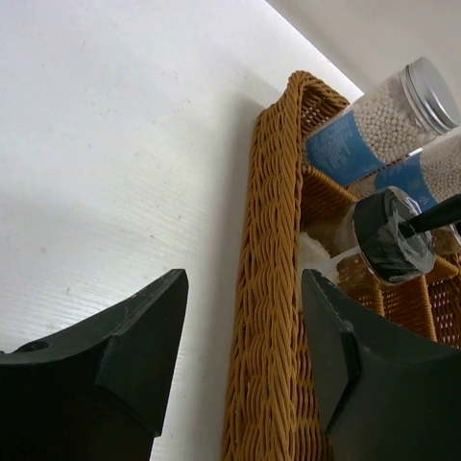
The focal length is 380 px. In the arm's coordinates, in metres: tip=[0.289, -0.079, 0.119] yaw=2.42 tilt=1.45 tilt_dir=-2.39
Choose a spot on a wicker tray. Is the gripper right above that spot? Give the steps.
Wicker tray: at (272, 412)
Spot straight below the gripper: (129, 333)
Offset right in the picture: about 0.067 m
Offset up in the picture: about -0.041 m
Picture right, in the arm's axes = (cos(yaw), sin(yaw)) = (cos(2.42), sin(2.42)) = (-0.751, 0.661)
Picture up, in the arm's axes = (-sin(yaw), cos(yaw)) = (-0.661, -0.751)
Move = offset right * picture right + offset up * picture up = 0.067 * (-0.751, 0.661) + (-0.041) * (-0.661, -0.751) = (-0.023, 0.075) m
Target = tip + move = (0.289, -0.079) + (-0.023, 0.075) = (0.266, -0.004) m
Length of the move = sqrt((-0.023)^2 + 0.075^2) = 0.078 m
Lined up (within 0.02 m)? 0.078 >= 0.02, so no
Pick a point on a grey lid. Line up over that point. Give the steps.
Grey lid: at (427, 86)
Spot straight below the gripper: (129, 333)
Offset right in the picture: about 0.115 m
Offset up in the picture: about 0.157 m
Picture right, in the arm's axes = (cos(yaw), sin(yaw)) = (cos(2.42), sin(2.42)) = (-0.751, 0.661)
Picture up, in the arm's axes = (-sin(yaw), cos(yaw)) = (-0.661, -0.751)
Move = offset right * picture right + offset up * picture up = 0.115 * (-0.751, 0.661) + 0.157 * (-0.661, -0.751) = (-0.190, -0.042) m
Target = tip + move = (0.289, -0.079) + (-0.190, -0.042) = (0.099, -0.121) m
Length of the move = sqrt((-0.190)^2 + (-0.042)^2) = 0.195 m
Lined up already (within 0.02 m)? 0.195 >= 0.02, so no
